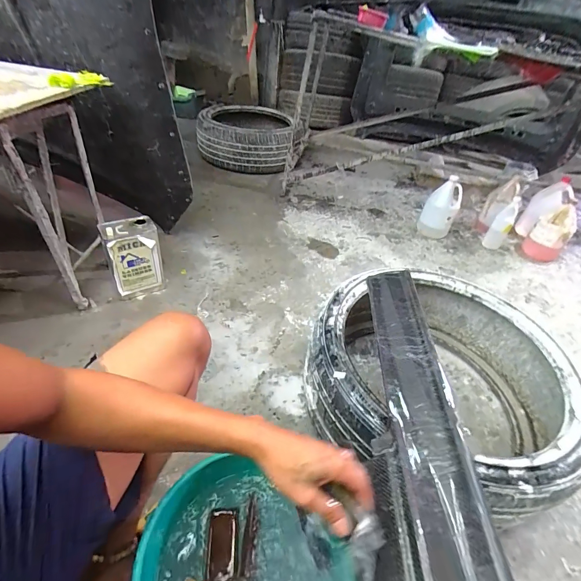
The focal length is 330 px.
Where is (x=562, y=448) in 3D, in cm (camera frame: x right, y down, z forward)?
(50.3, 29.3, 61.6)

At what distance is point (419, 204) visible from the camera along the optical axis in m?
1.893

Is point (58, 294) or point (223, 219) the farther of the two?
point (223, 219)

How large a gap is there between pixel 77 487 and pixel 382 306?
24.80 inches

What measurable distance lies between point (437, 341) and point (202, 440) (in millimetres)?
940

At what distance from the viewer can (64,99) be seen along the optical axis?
85.1 centimetres

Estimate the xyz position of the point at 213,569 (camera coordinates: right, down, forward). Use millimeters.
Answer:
(-111, 404, 482)

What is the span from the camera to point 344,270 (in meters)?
1.372

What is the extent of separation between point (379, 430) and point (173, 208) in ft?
3.618

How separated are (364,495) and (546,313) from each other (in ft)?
4.267

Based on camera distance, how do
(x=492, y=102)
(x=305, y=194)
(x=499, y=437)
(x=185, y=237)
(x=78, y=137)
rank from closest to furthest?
(x=499, y=437)
(x=78, y=137)
(x=185, y=237)
(x=305, y=194)
(x=492, y=102)

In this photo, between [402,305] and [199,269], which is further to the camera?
[199,269]

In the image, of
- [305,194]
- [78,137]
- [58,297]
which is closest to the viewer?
[78,137]

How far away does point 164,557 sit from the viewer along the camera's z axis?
0.481 metres

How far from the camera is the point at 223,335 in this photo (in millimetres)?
1060

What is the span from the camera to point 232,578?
46.7 centimetres

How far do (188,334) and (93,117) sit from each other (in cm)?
103.3

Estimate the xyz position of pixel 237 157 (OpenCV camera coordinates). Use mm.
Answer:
(-307, -769, 1933)

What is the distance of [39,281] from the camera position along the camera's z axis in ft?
3.794

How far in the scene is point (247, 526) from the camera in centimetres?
51.4

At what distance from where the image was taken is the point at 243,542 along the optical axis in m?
0.499

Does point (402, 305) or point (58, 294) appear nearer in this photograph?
point (402, 305)

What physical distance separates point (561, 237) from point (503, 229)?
9.23 inches
